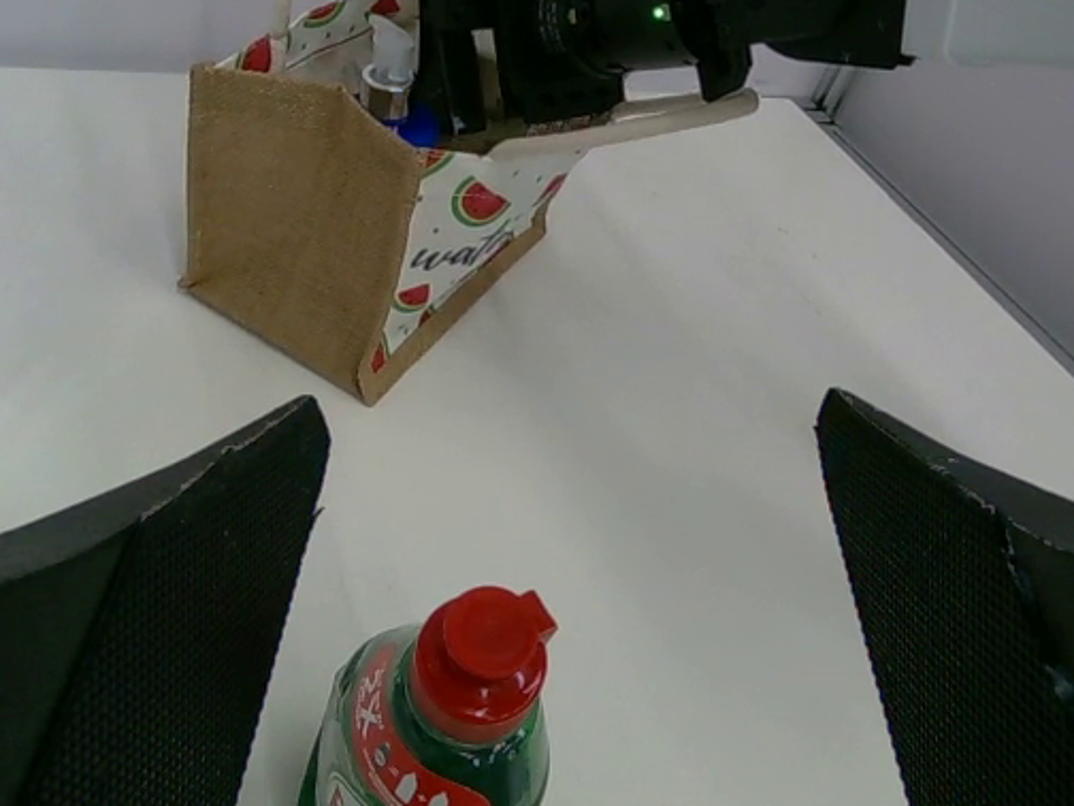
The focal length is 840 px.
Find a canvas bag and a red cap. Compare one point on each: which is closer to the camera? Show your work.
Canvas bag: at (344, 244), depth ≈ 42.4 cm
Red cap: at (476, 681), depth ≈ 17.5 cm
Comparison: 17.5 < 42.4
Answer: red cap
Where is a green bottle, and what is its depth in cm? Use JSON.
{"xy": [433, 726], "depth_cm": 18.2}
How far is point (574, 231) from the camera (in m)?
0.65
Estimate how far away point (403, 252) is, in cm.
41.8
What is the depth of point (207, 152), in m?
0.42
